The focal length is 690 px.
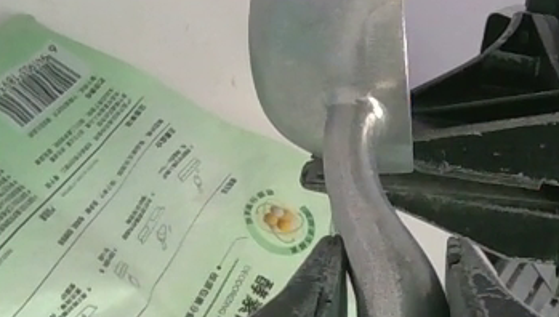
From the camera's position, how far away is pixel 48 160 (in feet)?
1.38

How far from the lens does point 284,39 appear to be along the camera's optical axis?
0.17m

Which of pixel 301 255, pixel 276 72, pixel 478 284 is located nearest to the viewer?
pixel 478 284

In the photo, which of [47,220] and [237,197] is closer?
[47,220]

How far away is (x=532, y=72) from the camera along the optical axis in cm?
23.0

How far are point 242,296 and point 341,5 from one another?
0.28 meters

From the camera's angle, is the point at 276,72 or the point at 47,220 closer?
the point at 276,72

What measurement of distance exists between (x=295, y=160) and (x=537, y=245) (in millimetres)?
294

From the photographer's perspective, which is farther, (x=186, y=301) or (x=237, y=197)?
(x=237, y=197)

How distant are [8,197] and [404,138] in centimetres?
28.1

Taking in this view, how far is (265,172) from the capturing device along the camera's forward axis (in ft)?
1.54

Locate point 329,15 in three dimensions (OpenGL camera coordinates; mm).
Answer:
(12, 34, -165)

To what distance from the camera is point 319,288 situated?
4.33 inches

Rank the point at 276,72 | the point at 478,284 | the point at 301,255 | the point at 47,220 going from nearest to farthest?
the point at 478,284 → the point at 276,72 → the point at 47,220 → the point at 301,255

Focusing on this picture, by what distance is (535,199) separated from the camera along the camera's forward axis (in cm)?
19.7

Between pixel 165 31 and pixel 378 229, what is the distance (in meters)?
0.50

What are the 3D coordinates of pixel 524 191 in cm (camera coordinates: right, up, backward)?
(7.3, -1.0, -19.7)

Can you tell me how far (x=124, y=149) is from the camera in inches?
17.61

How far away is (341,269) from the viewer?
0.12 meters

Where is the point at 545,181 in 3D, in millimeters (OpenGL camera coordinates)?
(78, -7, -192)

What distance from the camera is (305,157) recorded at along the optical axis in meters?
0.49

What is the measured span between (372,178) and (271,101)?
4.5cm

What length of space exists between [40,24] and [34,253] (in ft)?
0.61
